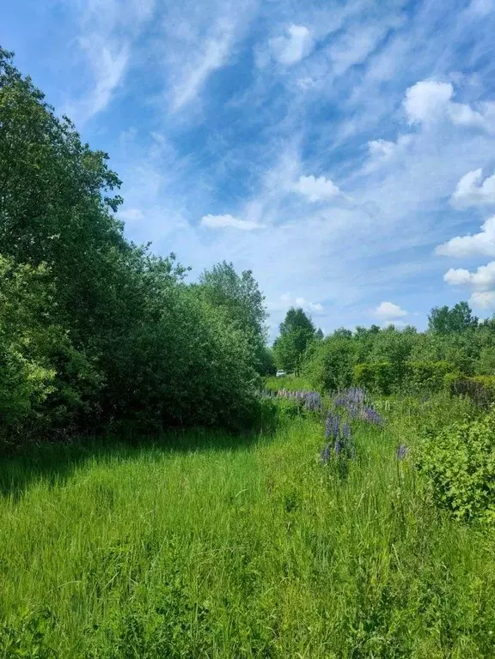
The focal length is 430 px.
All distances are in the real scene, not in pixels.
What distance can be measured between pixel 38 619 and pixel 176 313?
8758mm

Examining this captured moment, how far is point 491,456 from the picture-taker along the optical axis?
4145 millimetres

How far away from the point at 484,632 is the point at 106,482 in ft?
12.6

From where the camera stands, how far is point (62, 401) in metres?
8.07

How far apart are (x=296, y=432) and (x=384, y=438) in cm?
161

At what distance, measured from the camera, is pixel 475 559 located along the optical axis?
3.20 metres

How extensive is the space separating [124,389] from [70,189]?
535 centimetres

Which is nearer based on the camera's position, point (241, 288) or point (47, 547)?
point (47, 547)

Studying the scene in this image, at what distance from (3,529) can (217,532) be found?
178 cm

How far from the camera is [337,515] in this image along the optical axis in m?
3.86

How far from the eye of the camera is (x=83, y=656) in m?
2.03

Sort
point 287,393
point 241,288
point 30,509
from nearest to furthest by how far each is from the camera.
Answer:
point 30,509
point 287,393
point 241,288

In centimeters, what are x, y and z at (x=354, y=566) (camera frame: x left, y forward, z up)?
(-73, 291, -162)

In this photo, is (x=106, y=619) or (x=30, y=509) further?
(x=30, y=509)

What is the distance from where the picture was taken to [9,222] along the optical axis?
9.95 m

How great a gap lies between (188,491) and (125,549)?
57.3 inches

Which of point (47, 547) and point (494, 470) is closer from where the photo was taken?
point (47, 547)

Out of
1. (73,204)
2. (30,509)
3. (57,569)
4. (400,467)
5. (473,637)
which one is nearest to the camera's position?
(473,637)

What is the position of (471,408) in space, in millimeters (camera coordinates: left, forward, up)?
(-4627, 8836, -1625)

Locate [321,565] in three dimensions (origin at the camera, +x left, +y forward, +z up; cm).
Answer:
(-52, 300, -166)

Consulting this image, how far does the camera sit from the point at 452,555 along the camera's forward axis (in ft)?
10.7

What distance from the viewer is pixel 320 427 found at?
7.98 meters

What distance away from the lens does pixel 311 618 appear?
2471 mm
